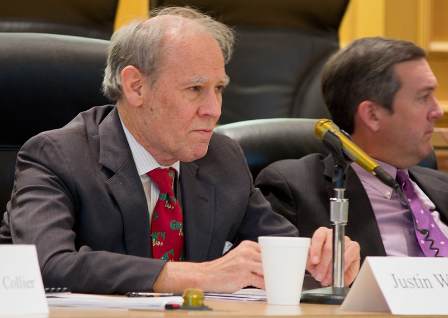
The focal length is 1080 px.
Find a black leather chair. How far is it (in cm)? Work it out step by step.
Pixel: (281, 141)
Edges: (214, 130), (436, 158)
Size in the image = √((436 - 214)² + (158 - 130)²) = 224 px
True size ≈ 50.8 cm
Depth = focal length × true size / size in the image = 1080 × 50.8 / 224 = 244.9 cm
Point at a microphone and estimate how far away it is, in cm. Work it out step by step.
Pixel: (353, 151)
Edges: (317, 121), (398, 187)
Size in the image = √((398 - 317)² + (187 - 121)²) = 104 px
True size ≈ 17.0 cm
Depth = focal length × true size / size in the image = 1080 × 17.0 / 104 = 176.5 cm
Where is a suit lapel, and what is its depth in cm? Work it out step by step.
Pixel: (125, 185)
Edges: (107, 116), (143, 256)
Size in the image = √((143 - 107)² + (256 - 116)²) = 145 px
True size ≈ 26.2 cm
Depth = focal length × true size / size in the image = 1080 × 26.2 / 145 = 195.1 cm
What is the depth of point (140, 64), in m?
2.083
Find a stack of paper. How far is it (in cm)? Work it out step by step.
Pixel: (112, 301)
Edges: (47, 301), (183, 302)
Size in the image = √((183 - 47)² + (302 - 301)²) = 136 px
True size ≈ 18.4 cm
Depth = focal length × true size / size in the image = 1080 × 18.4 / 136 = 146.1 cm
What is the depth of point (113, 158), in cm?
199.3
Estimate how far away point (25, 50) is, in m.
2.157
